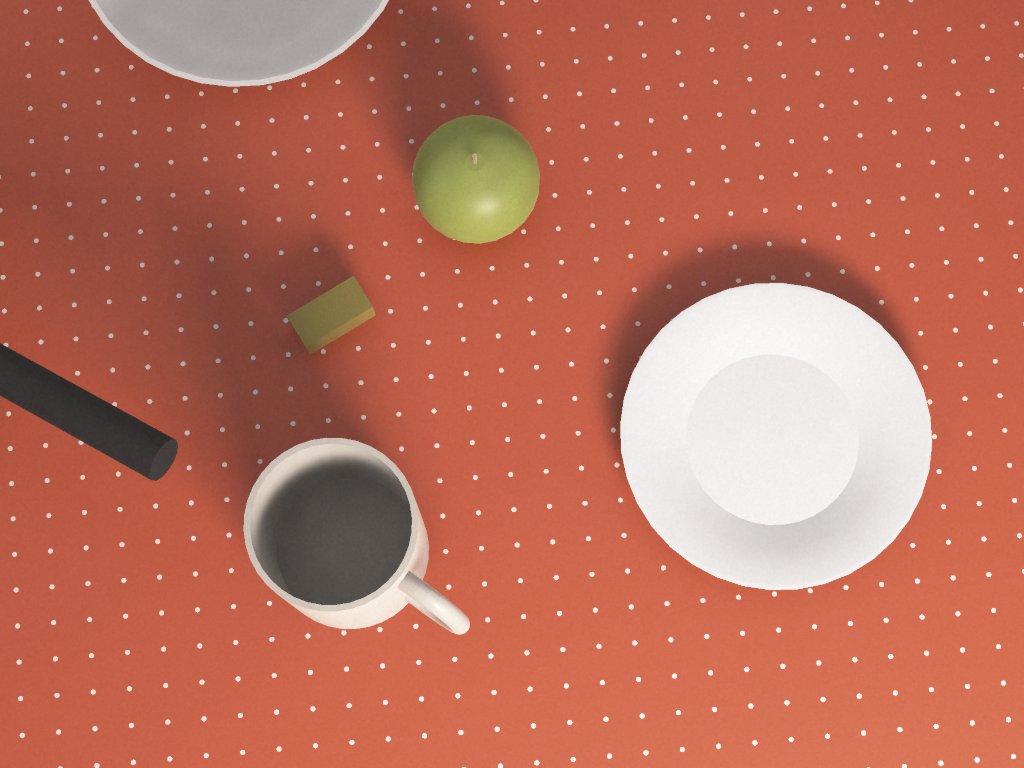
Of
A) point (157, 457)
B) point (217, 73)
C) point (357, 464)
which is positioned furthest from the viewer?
point (217, 73)

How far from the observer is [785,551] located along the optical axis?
3.376ft

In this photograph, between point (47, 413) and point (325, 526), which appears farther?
point (325, 526)

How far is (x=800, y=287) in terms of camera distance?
3.438 feet

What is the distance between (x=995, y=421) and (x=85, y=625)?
0.487 m

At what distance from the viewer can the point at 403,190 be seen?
3.538ft

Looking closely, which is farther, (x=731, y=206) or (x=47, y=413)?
(x=731, y=206)

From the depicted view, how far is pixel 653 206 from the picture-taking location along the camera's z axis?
1076mm

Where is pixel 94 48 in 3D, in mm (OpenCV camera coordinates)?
(-228, -184, 1094)

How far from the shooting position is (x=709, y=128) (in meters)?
1.085

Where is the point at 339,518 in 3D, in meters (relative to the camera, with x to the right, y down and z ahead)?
(-0.090, 0.070, 1.040)

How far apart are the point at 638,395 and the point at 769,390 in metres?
0.071

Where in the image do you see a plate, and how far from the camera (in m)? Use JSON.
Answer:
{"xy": [776, 436], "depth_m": 1.048}

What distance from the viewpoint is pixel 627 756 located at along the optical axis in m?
1.020

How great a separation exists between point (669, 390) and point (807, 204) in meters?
0.130

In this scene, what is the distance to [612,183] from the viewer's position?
1.079 m

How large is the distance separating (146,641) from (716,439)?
31.4 centimetres

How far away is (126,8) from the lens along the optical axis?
1.068 meters
